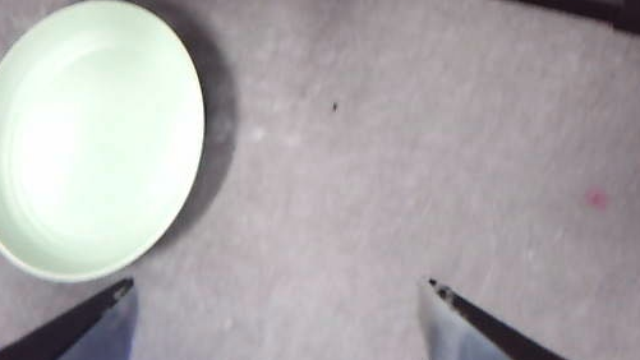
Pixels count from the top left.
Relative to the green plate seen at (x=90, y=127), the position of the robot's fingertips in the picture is lower.
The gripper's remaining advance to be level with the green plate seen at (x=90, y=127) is 32.0 centimetres.
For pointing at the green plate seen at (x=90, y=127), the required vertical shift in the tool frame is down.
